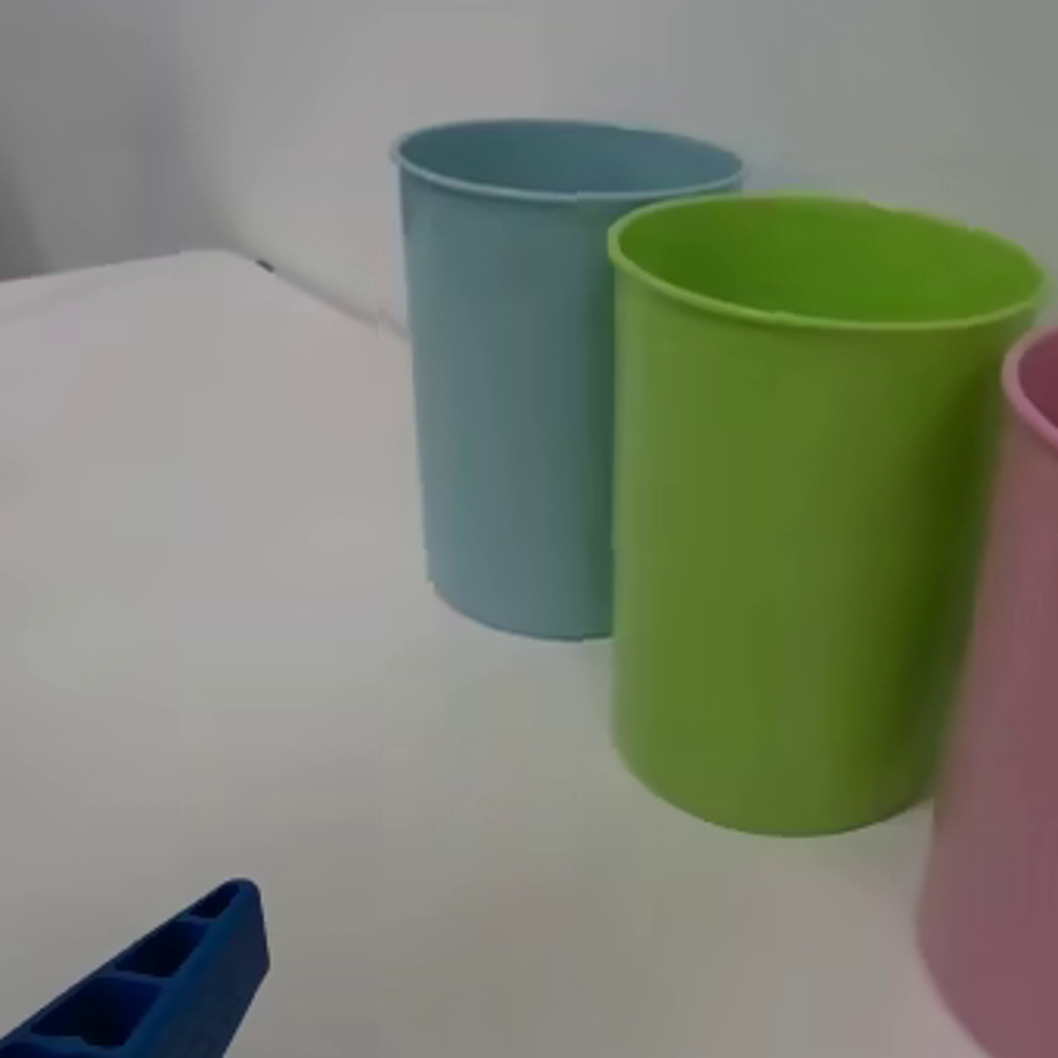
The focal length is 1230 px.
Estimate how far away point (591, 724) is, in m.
0.552
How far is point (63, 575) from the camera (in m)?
0.627
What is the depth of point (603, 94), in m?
0.701
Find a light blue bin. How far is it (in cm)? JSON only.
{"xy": [507, 255], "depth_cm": 50.9}
